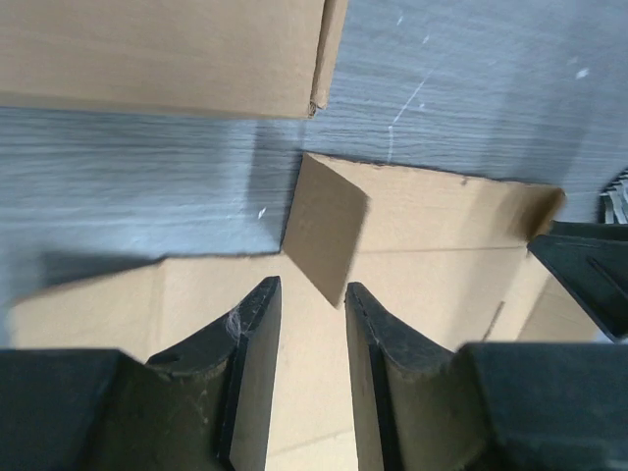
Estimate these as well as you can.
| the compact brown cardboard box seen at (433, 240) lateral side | right |
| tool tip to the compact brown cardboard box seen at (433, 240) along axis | 9.4 cm |
